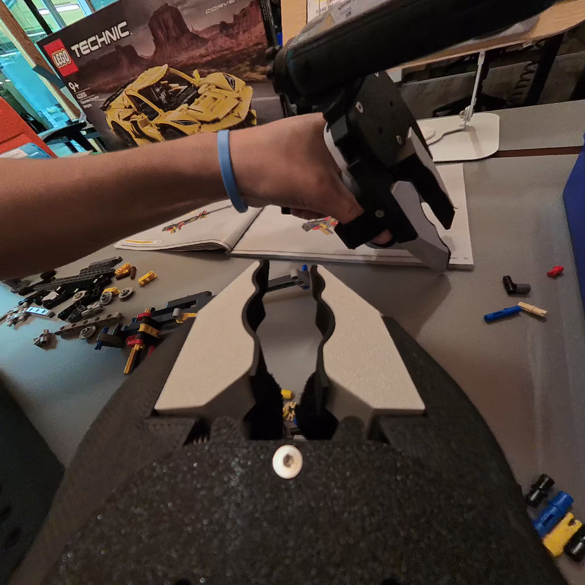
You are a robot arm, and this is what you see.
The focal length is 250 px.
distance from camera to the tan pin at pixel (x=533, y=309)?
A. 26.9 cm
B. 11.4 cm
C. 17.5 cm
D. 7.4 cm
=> C
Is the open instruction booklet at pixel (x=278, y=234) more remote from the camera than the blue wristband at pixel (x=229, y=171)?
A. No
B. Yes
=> B
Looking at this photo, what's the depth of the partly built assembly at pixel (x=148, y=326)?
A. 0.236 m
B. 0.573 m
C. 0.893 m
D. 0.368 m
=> A
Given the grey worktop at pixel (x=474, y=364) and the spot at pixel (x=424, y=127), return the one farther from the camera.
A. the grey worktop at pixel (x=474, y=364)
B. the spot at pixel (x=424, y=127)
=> B
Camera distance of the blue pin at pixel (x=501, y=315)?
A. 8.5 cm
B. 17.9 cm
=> B
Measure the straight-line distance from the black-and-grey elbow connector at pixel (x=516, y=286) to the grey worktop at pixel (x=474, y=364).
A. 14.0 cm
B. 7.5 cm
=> B
